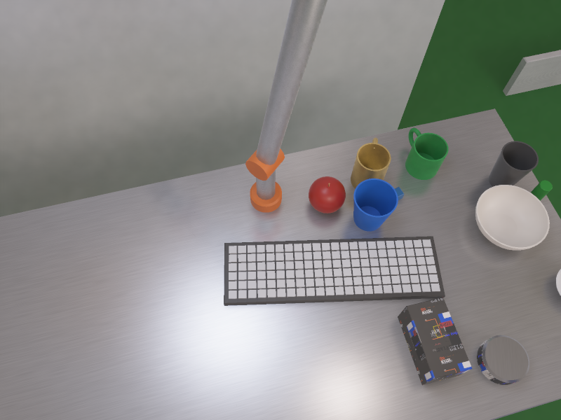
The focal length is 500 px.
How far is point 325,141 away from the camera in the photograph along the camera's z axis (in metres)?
1.781

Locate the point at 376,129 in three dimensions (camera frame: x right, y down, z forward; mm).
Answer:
(348, -294, 1801)

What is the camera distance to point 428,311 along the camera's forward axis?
35.27 inches

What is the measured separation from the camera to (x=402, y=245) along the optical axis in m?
1.018

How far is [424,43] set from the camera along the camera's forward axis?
1463 millimetres

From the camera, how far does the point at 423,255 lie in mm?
1009

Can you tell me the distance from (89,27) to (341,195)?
680 millimetres

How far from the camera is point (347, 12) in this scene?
1281mm

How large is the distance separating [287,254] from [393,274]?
0.213 meters

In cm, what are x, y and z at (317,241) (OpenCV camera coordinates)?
(7.6, 6.6, 102.2)

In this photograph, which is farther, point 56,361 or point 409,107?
point 409,107

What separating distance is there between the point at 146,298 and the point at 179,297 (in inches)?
2.48

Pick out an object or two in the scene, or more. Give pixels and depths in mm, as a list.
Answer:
- keyboard (331, 271): 989 mm
- cup (517, 159): 1078 mm
- bowl (512, 218): 1065 mm

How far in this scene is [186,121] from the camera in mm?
1484

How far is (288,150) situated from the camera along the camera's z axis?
1771mm

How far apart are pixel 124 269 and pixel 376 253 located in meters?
0.511

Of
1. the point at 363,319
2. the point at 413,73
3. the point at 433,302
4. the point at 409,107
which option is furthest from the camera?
the point at 409,107

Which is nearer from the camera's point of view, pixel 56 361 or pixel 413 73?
pixel 56 361
